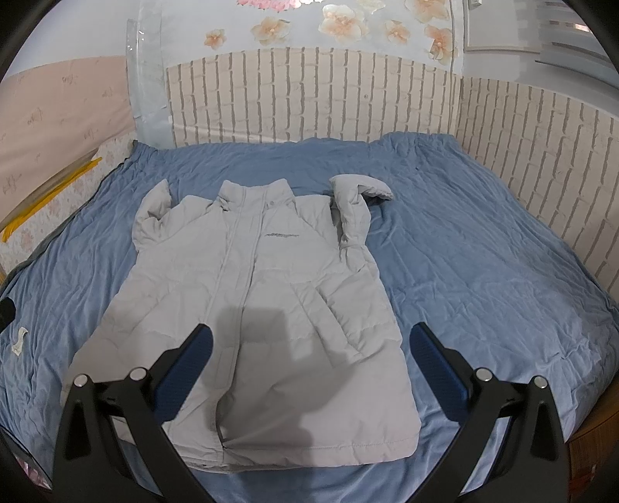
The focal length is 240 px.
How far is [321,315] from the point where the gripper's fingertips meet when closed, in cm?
22.7

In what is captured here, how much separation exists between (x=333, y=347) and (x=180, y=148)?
145.8 centimetres

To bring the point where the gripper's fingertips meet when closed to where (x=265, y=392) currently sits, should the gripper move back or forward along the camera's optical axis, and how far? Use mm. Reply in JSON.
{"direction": "forward", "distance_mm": 105}

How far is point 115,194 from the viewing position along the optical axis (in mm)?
803

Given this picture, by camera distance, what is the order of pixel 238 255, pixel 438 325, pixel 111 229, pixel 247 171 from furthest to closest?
pixel 247 171 > pixel 111 229 > pixel 238 255 > pixel 438 325

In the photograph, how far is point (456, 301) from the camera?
0.424 metres

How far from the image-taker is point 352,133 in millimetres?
1321

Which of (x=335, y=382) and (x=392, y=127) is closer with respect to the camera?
(x=335, y=382)

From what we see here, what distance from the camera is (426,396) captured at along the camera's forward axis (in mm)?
280

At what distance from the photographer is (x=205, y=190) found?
0.788 m

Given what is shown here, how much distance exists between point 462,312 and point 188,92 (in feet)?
5.369

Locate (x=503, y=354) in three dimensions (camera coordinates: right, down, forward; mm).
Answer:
(355, 184, 307)

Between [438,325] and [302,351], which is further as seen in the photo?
[438,325]

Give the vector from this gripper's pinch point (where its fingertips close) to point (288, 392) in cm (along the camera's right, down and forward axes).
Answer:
(-2.7, 11.5, 10.3)

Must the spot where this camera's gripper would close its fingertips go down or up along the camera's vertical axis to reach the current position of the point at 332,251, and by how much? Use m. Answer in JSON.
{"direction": "up", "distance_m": 0.044}

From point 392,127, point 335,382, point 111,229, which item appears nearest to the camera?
point 335,382

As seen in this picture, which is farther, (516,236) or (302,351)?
(516,236)

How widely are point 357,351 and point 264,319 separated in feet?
0.468

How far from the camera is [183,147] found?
1211 millimetres

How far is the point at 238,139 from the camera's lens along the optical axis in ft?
4.230

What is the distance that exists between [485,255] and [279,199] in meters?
0.607

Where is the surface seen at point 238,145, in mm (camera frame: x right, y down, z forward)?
(-412, -620, 1214)

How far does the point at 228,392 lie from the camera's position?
236 millimetres

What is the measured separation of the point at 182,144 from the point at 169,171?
0.438 meters

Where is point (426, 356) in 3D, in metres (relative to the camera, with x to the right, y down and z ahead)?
(0.049, 0.043, 0.088)

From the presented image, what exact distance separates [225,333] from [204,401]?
0.371 ft

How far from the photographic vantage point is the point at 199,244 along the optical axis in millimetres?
495
